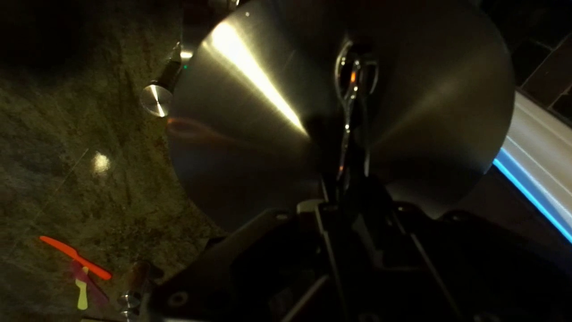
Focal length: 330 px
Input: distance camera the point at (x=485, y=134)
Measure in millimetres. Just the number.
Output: 184
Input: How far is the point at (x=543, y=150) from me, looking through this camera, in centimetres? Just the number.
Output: 32.2
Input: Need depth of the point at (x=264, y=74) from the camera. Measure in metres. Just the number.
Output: 0.156
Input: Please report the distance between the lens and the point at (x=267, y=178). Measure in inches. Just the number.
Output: 7.4
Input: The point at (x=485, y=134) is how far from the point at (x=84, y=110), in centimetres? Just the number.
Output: 55.5
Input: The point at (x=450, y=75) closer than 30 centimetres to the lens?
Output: yes
